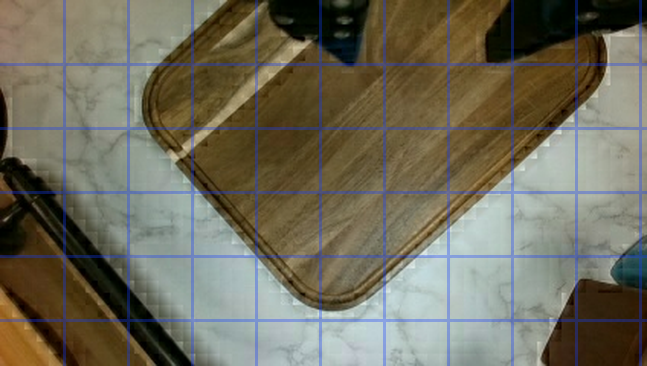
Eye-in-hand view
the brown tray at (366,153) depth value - 45.4 cm.
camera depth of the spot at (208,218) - 47.2 cm.
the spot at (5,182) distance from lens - 40.0 cm.
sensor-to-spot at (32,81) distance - 49.8 cm.
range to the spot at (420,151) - 45.1 cm.
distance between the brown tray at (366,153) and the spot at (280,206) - 9.9 cm.
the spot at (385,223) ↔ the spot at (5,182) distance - 33.4 cm.
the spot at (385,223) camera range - 44.6 cm.
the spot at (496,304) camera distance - 44.7 cm.
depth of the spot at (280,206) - 45.4 cm.
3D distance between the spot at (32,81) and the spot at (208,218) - 24.1 cm.
